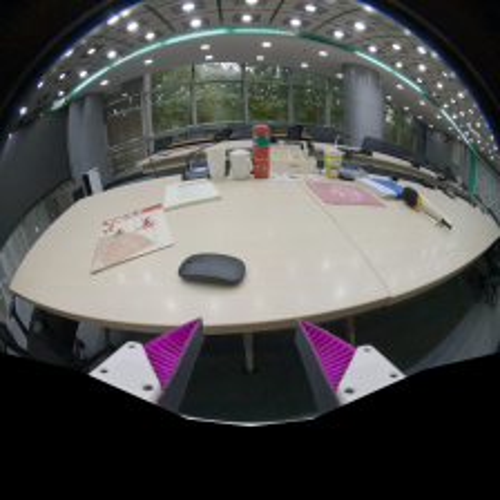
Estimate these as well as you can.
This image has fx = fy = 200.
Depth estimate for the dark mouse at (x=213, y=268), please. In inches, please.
11.8 in.

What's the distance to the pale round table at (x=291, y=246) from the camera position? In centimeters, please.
37.7 cm.

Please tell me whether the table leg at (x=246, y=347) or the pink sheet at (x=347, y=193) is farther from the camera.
The table leg.

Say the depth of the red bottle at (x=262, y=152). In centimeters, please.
69.9 cm.

